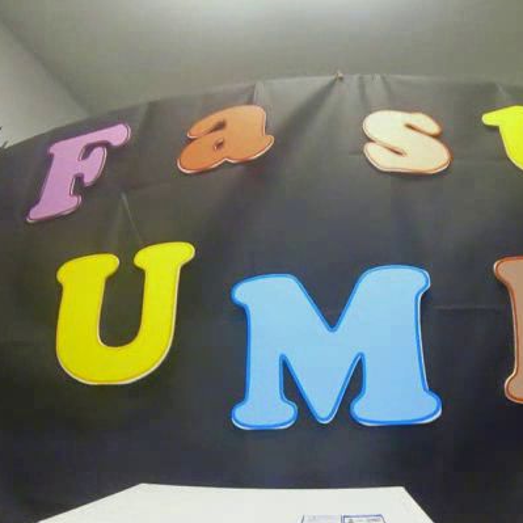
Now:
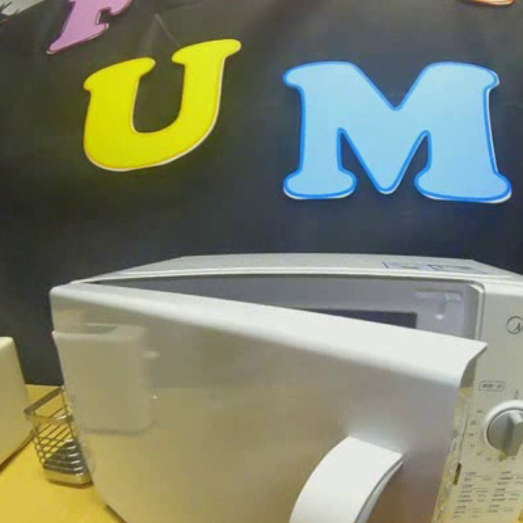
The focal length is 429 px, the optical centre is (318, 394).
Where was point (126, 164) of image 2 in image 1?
[94, 378]
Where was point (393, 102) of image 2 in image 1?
[330, 322]
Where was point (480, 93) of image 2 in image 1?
[412, 301]
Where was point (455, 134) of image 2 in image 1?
[388, 353]
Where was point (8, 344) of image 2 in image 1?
out of view
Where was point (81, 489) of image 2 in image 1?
out of view
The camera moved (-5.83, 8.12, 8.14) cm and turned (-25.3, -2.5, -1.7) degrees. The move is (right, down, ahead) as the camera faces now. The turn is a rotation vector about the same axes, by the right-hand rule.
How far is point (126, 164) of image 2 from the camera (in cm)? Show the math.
In image 1: (94, 378)
Lens distortion: too large to triangulate
Depth by eye: about 59.7 cm
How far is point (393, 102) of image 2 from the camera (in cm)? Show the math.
In image 1: (330, 322)
Lens distortion: too large to triangulate
Depth by eye: about 51.3 cm
